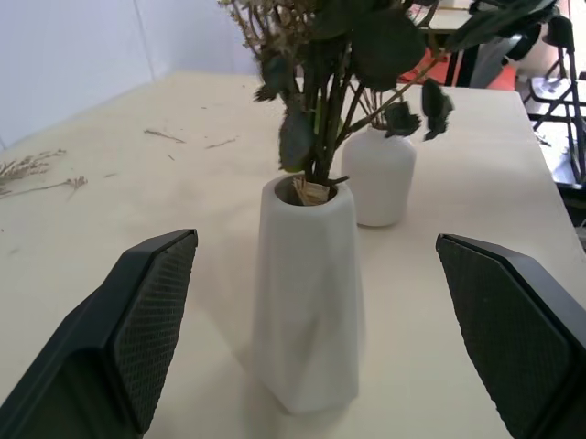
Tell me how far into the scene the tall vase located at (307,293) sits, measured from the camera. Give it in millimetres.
It's 178 millimetres away.
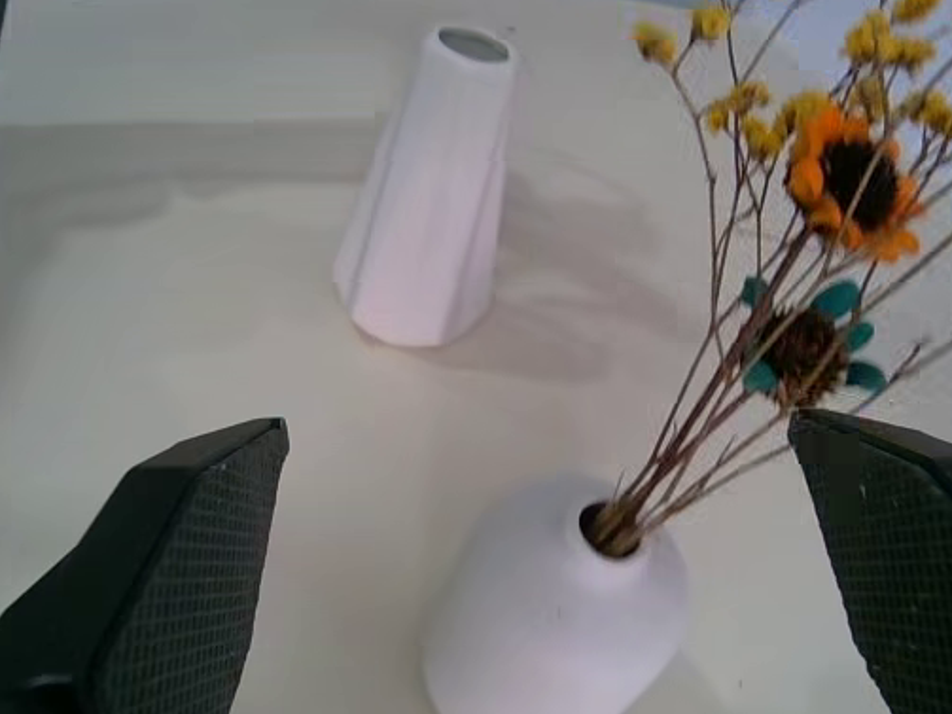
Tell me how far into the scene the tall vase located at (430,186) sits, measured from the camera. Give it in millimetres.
It's 324 millimetres away.
